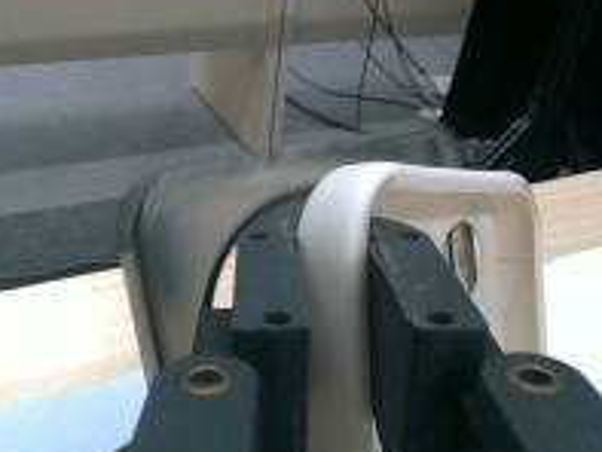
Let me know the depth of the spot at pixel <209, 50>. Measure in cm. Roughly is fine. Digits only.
160
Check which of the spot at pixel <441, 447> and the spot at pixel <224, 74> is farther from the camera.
spot at pixel <224, 74>
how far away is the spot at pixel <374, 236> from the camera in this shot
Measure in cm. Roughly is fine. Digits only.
10
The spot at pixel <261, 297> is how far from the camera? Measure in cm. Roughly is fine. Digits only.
8
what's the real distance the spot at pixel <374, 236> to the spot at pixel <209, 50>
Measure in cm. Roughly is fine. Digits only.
157
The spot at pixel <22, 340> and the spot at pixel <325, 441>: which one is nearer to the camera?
spot at pixel <325, 441>
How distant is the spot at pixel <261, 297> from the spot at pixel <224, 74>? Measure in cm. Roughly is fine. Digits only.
192
